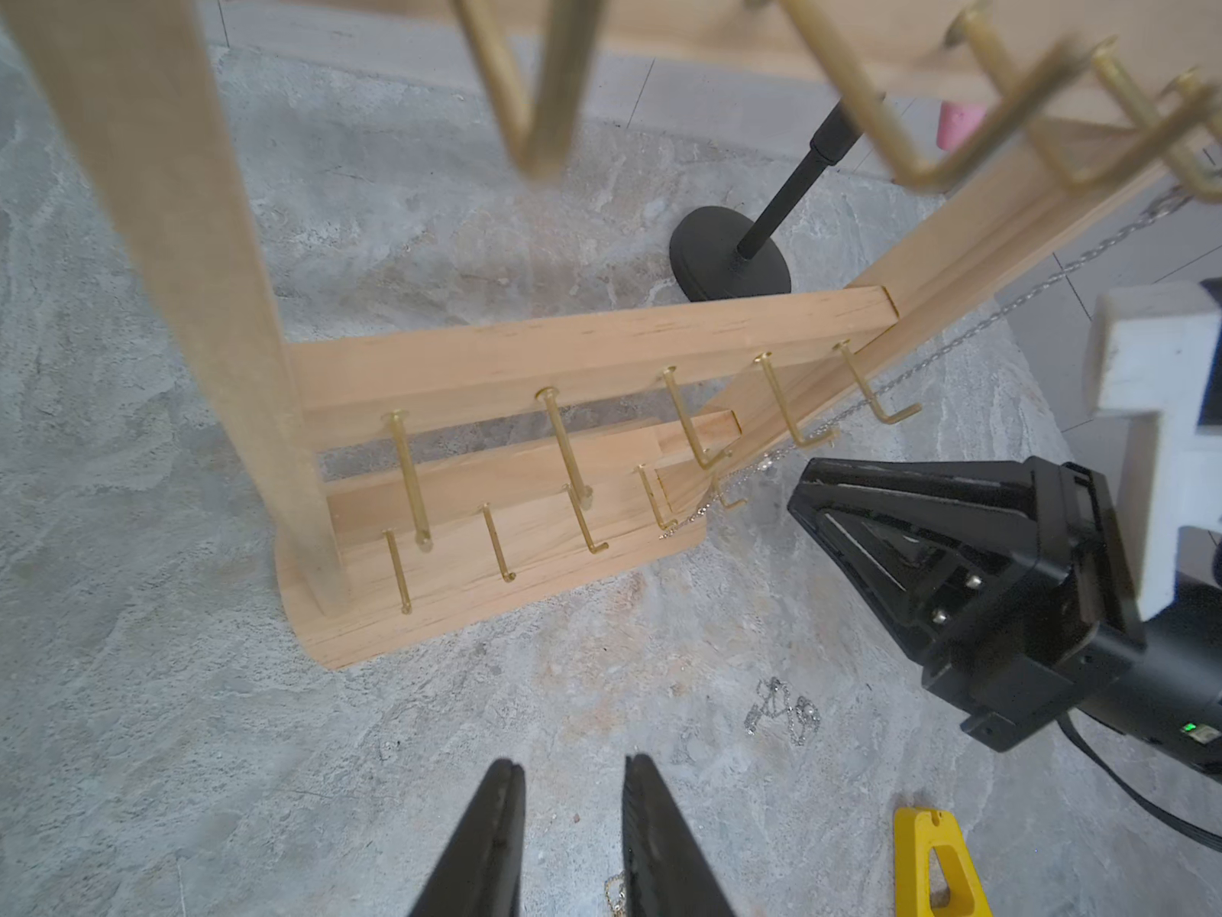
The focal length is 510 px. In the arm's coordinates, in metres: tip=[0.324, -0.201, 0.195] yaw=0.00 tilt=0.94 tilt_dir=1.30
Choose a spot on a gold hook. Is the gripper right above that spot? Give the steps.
Gold hook: pixel (394, 418)
Spot straight below the gripper: (448, 743)
Gap right in the image ≈ -0.041 m
Gap up in the image ≈ 0.067 m
Image right, in the arm's axes = (cos(yaw), sin(yaw)) = (cos(0.00), sin(0.00)) = (1.000, 0.000)
Image up, in the arm's axes = (-sin(yaw), cos(yaw)) = (0.000, 1.000)
Move = gap right * image right + gap up * image up = -0.041 * (1.000, 0.000) + 0.067 * (0.000, 1.000) = (-0.041, 0.067) m
New position = tip + move = (0.324, -0.201) + (-0.041, 0.067) = (0.283, -0.134) m
Distance to move = sqrt((-0.041)^2 + 0.067^2) = 0.079 m
Lined up (within 0.02 m)? 0.079 >= 0.02, so no
